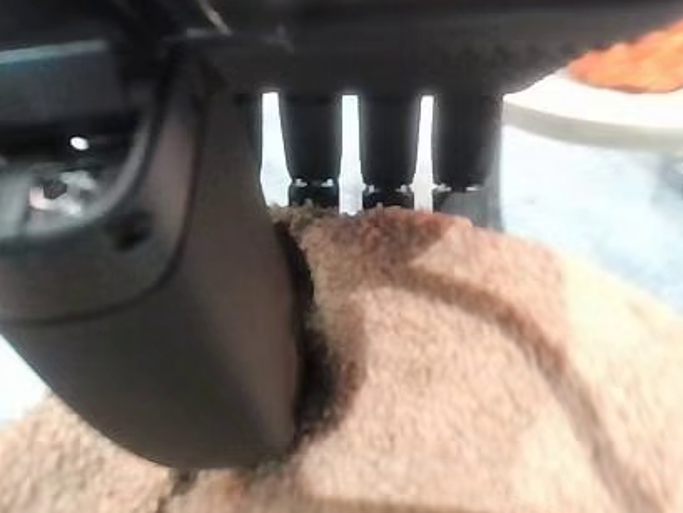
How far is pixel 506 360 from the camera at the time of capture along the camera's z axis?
0.313ft

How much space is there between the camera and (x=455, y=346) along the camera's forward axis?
0.317 feet

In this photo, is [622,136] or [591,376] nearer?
[591,376]

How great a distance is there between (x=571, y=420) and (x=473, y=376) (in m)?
0.018

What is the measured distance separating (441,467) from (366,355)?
0.074 feet

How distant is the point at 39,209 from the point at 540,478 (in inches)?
3.29

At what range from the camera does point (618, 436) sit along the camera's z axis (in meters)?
0.090

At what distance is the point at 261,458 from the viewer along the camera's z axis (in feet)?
0.277

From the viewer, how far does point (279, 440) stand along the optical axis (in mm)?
84

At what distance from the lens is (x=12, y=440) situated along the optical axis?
0.094 metres

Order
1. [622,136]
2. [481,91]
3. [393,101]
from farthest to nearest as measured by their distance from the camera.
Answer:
[622,136] > [393,101] > [481,91]

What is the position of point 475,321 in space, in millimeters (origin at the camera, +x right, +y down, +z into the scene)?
(26, 13, 99)

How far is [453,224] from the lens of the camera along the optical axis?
10.5cm

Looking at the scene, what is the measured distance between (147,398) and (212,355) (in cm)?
1.1

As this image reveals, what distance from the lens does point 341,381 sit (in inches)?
3.71

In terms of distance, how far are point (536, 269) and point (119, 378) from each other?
0.259 feet

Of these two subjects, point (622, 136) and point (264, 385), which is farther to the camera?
point (622, 136)

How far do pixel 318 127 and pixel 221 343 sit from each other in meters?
0.074

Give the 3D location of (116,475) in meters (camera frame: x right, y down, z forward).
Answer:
(-0.039, 0.037, 0.090)

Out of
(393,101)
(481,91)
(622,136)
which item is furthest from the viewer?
(622,136)

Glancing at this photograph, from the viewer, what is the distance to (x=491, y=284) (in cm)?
10.1

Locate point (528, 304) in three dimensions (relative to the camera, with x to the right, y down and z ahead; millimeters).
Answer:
(37, 9, 99)
